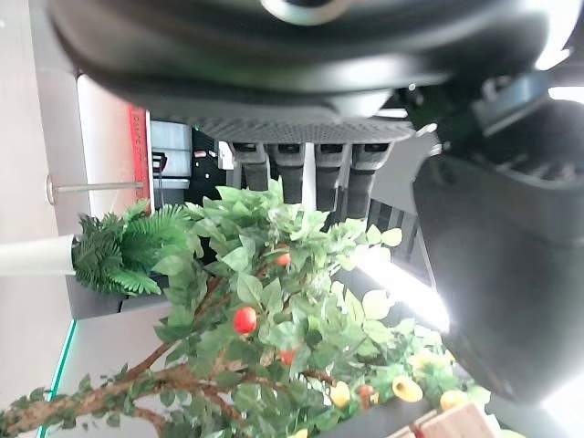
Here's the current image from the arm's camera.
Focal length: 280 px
Query: how far is it the spot at pixel (542, 315) to the spot at pixel (380, 113)
Measure in inches.
Result: 2.5 inches.
Query: how far is it the spot at pixel (117, 224) to the spot at pixel (449, 175)
Measure in inches.
Result: 48.3 inches.
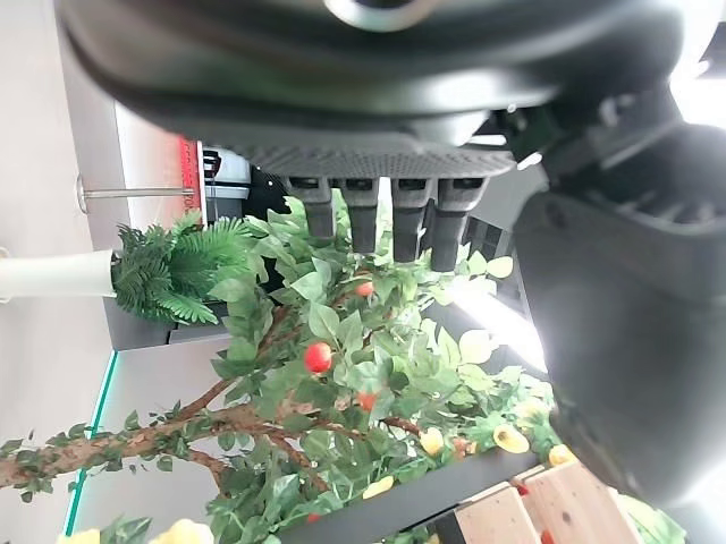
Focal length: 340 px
Query: how far is it the spot at pixel (532, 324) to the spot at pixel (590, 340)
Measure in inches.
Result: 0.6 inches.
Query: how far is it the spot at pixel (673, 406) to the spot at pixel (317, 168)
Measure in inches.
Result: 3.6 inches.
